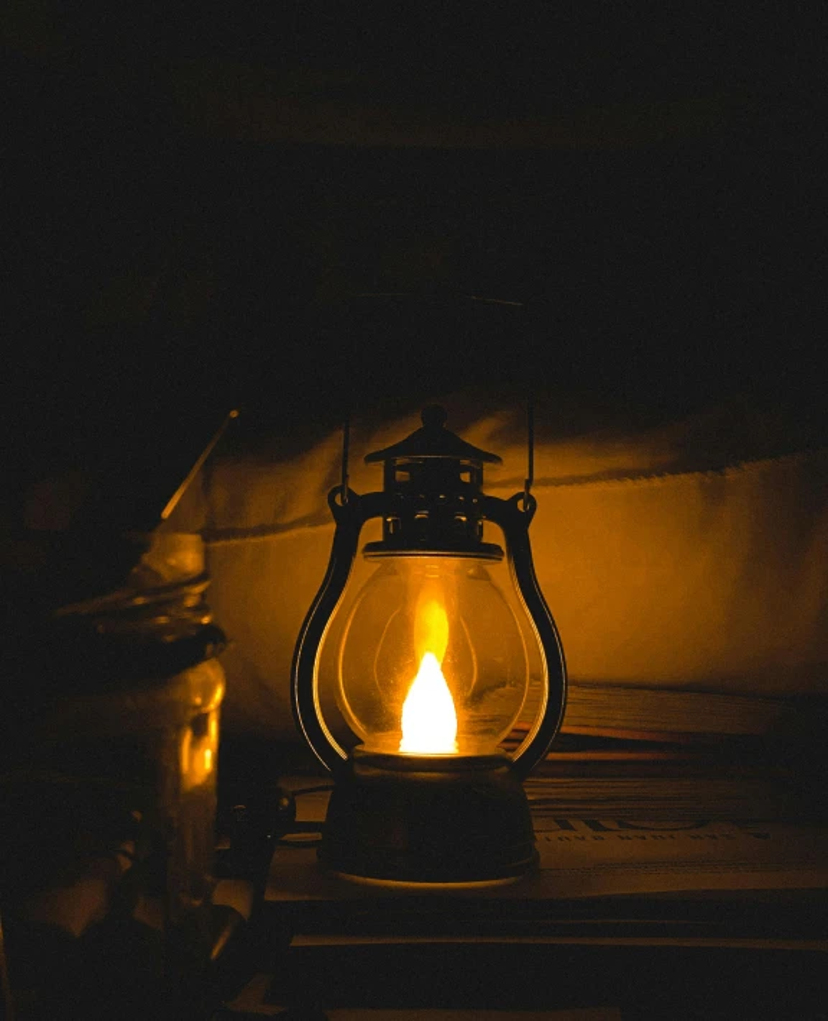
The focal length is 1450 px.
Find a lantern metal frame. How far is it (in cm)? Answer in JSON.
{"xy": [429, 778], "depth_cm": 37.4}
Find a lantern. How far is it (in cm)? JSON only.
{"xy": [430, 670], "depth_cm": 39.4}
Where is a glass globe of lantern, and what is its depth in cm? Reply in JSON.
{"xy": [431, 659], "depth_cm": 39.5}
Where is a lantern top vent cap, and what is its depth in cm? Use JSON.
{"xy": [433, 443], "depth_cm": 38.5}
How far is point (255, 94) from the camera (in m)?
0.513
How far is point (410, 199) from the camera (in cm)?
53.8
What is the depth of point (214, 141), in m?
0.530
